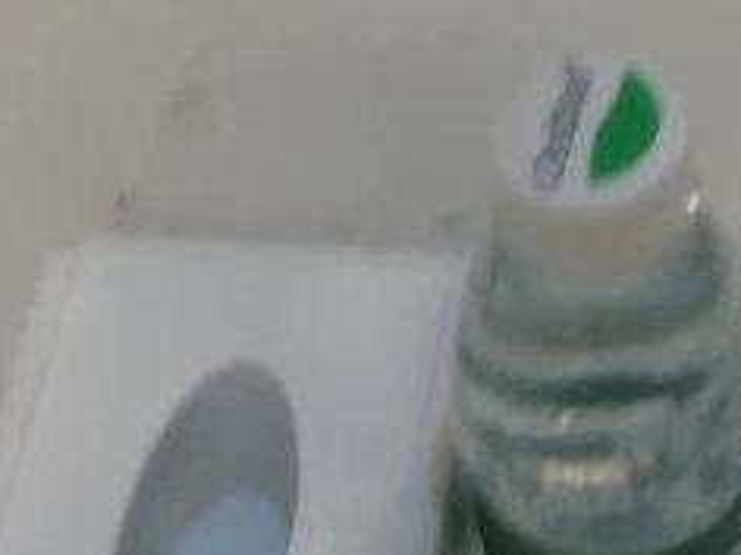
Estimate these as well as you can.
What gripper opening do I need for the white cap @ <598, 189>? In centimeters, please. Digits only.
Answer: 3.0
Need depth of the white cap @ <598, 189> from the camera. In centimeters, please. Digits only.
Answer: 29.5
